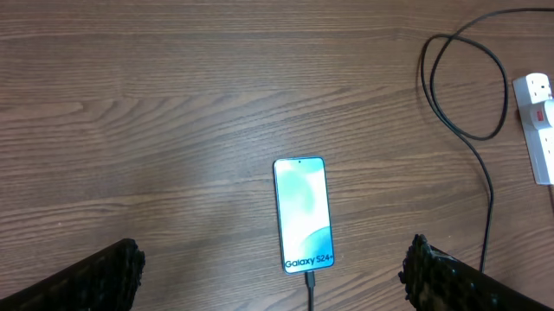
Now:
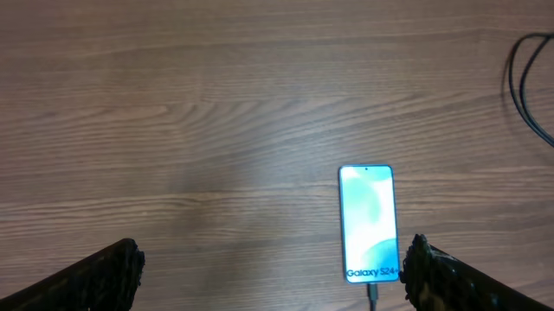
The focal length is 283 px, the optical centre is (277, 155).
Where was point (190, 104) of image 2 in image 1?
[109, 101]
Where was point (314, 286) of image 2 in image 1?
[254, 280]
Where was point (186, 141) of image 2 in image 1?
[107, 141]
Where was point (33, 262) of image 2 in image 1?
out of view
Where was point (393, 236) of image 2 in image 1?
[327, 224]
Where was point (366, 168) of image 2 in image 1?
[300, 161]
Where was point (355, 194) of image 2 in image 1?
[290, 187]
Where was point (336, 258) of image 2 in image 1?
[274, 251]
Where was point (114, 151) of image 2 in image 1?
[16, 156]
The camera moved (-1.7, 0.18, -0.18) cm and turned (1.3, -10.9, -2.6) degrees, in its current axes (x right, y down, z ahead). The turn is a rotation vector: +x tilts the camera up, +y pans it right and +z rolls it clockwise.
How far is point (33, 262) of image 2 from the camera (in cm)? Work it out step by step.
In image 1: out of view, so can't triangulate
Depth by eye: about 35.6 cm
